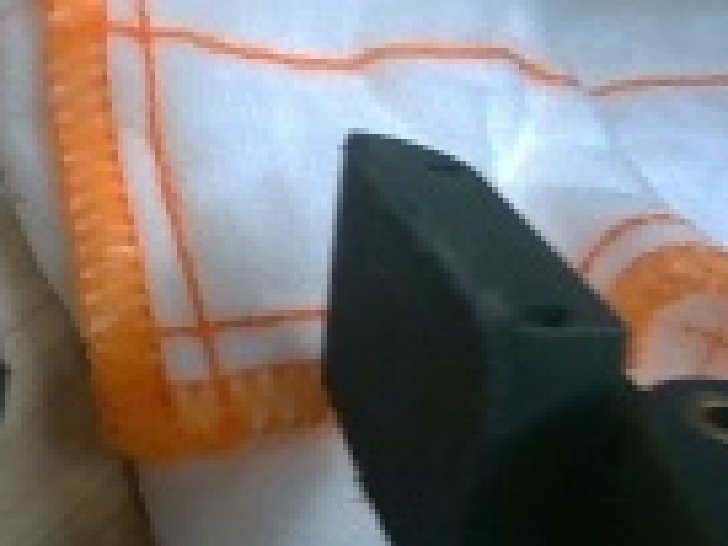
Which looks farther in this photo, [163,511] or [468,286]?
[163,511]

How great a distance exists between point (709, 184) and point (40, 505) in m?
0.106

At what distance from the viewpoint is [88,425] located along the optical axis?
123mm

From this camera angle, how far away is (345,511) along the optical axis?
110 millimetres

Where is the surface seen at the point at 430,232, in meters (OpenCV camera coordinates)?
(0.004, -0.003, 0.087)

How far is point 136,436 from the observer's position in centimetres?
11.7

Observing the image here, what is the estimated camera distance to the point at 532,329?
0.251 feet

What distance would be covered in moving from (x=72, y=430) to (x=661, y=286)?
6.4 centimetres

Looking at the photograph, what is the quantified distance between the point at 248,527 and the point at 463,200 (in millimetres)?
45

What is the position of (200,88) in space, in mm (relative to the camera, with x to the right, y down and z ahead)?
(-17, -19, 120)

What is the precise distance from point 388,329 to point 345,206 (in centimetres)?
1.3

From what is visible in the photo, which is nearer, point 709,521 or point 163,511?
point 709,521

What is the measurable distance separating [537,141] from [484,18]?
0.017 meters

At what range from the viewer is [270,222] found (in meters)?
0.114

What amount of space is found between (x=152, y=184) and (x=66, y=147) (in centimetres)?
1.4

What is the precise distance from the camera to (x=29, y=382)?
12.2 cm

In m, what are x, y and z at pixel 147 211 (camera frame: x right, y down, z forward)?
(-0.021, -0.006, 0.110)

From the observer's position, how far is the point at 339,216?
3.96 inches

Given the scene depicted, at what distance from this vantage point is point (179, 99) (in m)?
0.118

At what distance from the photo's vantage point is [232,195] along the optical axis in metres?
0.114
